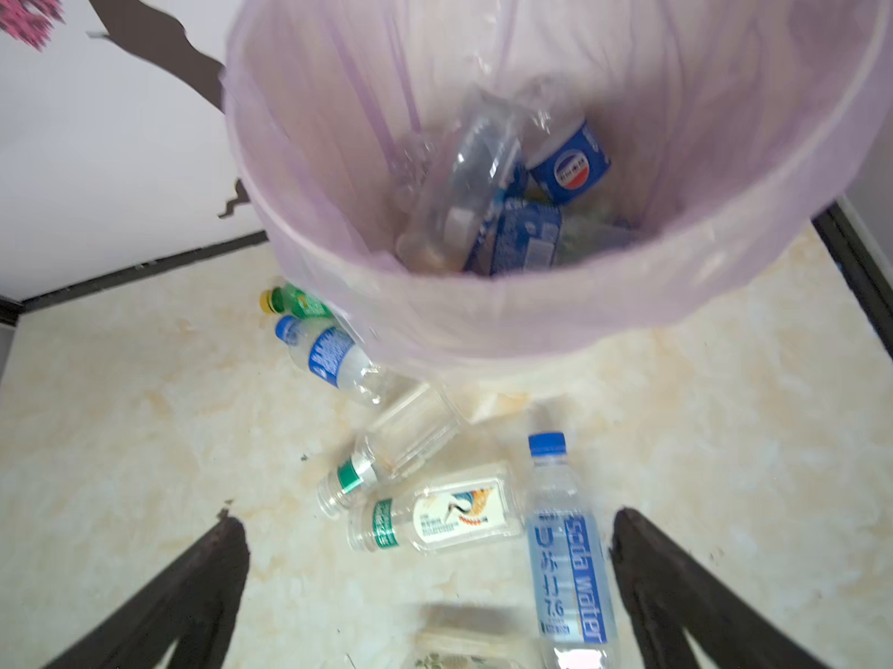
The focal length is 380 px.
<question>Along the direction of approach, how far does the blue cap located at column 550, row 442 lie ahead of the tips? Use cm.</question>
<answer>18.9</answer>
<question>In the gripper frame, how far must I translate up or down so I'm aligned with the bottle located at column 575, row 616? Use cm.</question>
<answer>down: 22.3</answer>
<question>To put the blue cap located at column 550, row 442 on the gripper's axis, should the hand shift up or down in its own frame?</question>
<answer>down</answer>
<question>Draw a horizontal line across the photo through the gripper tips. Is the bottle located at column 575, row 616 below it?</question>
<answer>yes</answer>
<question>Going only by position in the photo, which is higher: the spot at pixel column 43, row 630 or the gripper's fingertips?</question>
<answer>the gripper's fingertips</answer>
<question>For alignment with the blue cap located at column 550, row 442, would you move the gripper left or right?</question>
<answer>right</answer>
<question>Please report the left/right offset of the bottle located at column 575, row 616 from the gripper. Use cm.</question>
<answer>right: 11.2</answer>
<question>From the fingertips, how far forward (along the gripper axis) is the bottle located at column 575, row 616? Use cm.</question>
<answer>9.2</answer>
